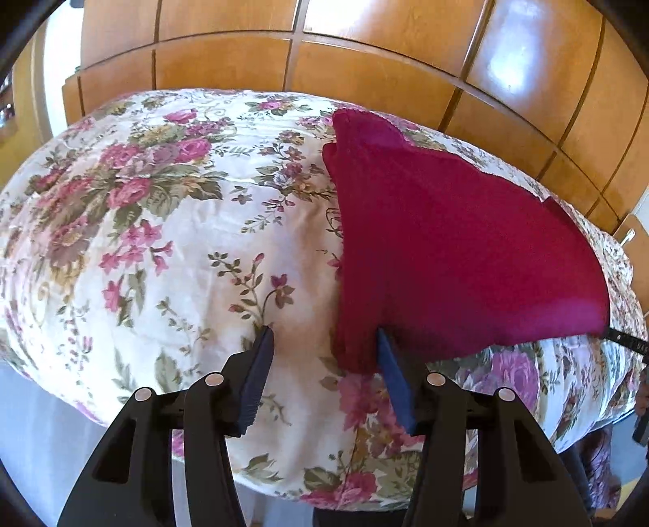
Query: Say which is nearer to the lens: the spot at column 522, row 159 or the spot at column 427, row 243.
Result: the spot at column 427, row 243
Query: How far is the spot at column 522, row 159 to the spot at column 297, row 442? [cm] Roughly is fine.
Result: 82 cm
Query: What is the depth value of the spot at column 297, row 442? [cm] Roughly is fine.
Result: 10 cm
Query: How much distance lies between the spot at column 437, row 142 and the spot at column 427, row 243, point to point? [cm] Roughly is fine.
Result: 34 cm
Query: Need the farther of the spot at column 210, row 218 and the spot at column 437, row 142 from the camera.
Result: the spot at column 437, row 142
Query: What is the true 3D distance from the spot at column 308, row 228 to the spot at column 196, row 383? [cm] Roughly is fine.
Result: 13 cm
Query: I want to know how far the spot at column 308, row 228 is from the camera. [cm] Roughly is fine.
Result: 18 cm
